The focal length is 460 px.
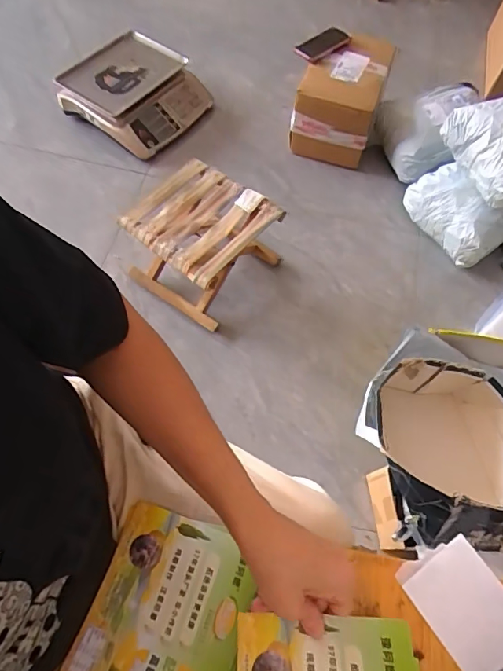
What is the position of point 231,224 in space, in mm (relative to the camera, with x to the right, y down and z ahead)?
(-44, -244, 1000)

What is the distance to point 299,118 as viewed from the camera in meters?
1.273

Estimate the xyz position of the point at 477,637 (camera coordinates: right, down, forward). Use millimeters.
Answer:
(192, 256, 387)

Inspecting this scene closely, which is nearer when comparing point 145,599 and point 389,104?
point 145,599

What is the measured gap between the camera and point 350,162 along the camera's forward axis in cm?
130.6

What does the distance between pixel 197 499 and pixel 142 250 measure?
81.9 centimetres

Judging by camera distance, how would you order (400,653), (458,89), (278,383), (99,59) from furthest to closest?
1. (99,59)
2. (458,89)
3. (278,383)
4. (400,653)

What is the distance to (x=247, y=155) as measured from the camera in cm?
131.5

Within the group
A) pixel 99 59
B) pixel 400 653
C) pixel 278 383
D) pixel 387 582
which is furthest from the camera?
pixel 99 59

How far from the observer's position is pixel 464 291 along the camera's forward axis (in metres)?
1.164

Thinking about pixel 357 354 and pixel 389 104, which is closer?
pixel 357 354

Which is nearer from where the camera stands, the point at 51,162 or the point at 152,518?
the point at 152,518

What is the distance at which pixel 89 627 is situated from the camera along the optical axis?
0.414m

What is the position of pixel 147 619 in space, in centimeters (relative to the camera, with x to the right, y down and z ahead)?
(-9.5, 25.9, 41.6)

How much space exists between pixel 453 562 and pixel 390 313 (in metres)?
0.780

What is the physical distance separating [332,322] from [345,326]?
3.4 cm

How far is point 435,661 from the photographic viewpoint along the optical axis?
379 mm

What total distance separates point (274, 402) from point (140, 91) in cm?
94.8

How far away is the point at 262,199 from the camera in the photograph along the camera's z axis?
1.000m

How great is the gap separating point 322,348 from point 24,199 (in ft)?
3.019

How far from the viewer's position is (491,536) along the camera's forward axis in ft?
2.258

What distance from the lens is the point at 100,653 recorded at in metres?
0.402

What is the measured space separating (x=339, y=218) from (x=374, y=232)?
0.104 m
